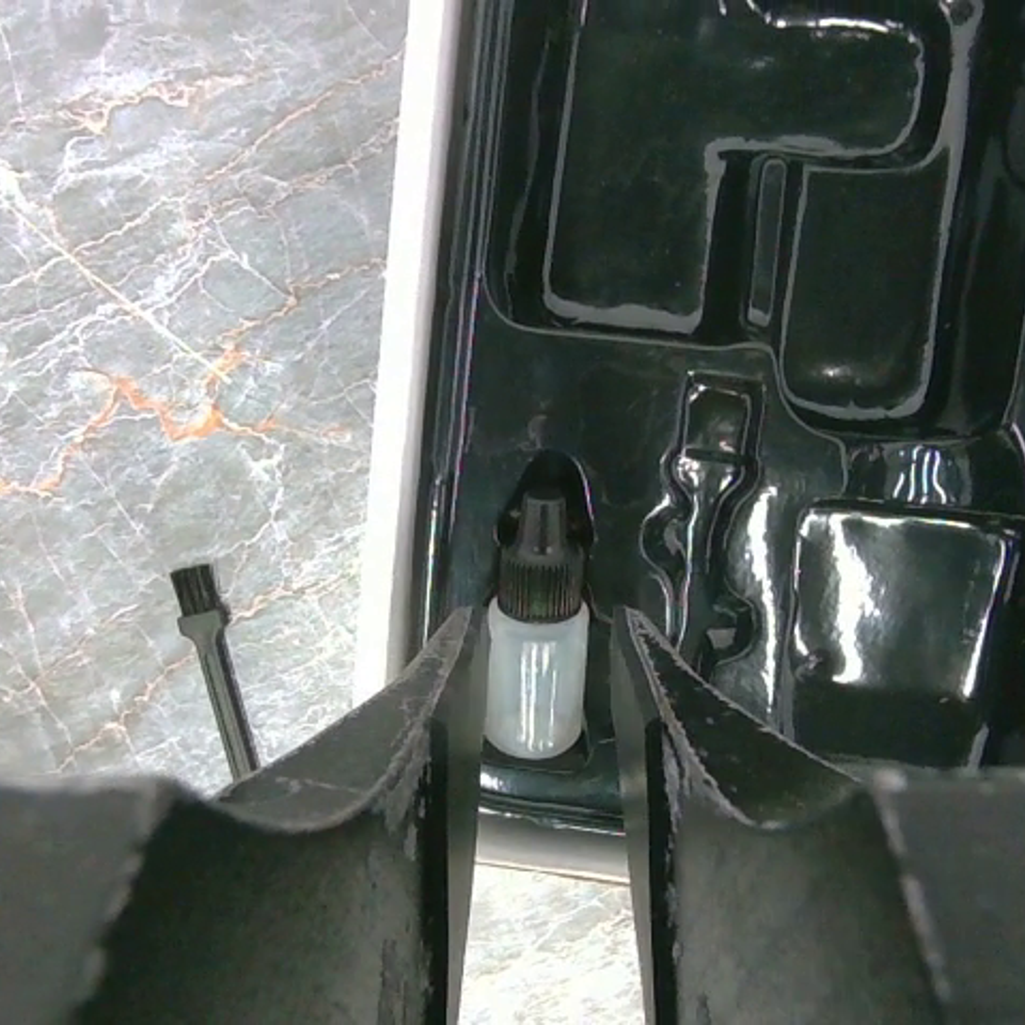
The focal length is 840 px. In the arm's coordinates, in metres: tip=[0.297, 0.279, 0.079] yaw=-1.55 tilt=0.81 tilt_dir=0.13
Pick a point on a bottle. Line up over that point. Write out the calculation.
Bottle: pixel (539, 618)
Going straight down, the gripper lands at: (559, 618)
Gap right in the picture ≈ -0.004 m
Gap up in the picture ≈ -0.001 m
Picture right, in the arm's axes = (cos(yaw), sin(yaw)) = (cos(-1.55), sin(-1.55)) = (0.021, -1.000)
Picture up, in the arm's axes = (-sin(yaw), cos(yaw)) = (1.000, 0.021)
Move = gap right * picture right + gap up * picture up = -0.004 * (0.021, -1.000) + (-0.001) * (1.000, 0.021) = (-0.001, 0.004) m
Goal = tip + move = (0.297, 0.279) + (-0.001, 0.004) = (0.296, 0.283) m
Length of the move = sqrt((-0.001)^2 + 0.004^2) = 0.004 m
Lined up to begin with (within 0.02 m)? 0.004 < 0.02, so yes
